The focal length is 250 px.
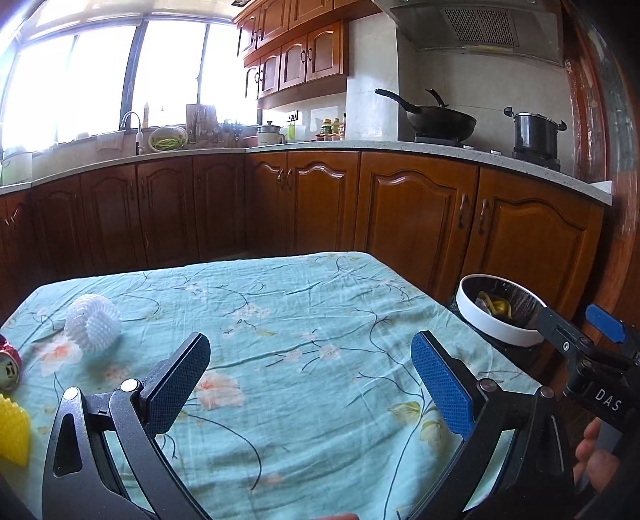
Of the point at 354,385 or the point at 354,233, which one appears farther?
the point at 354,233

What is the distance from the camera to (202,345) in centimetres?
9.9

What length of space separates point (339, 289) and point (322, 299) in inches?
1.78

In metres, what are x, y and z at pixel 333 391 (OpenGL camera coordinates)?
(0.024, -0.123, -0.214)

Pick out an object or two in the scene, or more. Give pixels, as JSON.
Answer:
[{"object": "white foam net", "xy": [93, 322]}, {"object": "red can", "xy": [9, 366]}]

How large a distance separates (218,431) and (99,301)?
8.32 inches

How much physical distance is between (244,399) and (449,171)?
0.77 metres

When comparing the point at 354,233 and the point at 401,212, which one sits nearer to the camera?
the point at 401,212

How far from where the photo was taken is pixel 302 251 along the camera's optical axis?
1.26 metres

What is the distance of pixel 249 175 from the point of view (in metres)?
1.46

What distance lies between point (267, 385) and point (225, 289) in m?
0.21

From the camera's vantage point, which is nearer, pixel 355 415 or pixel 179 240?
pixel 355 415

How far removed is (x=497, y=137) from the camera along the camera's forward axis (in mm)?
820

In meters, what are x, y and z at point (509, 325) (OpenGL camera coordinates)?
(0.274, -0.085, -0.246)

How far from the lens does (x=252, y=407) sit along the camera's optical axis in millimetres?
190

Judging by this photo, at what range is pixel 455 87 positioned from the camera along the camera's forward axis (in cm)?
88.7

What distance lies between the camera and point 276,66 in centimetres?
140.0

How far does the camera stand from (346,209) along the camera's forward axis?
98.1 centimetres
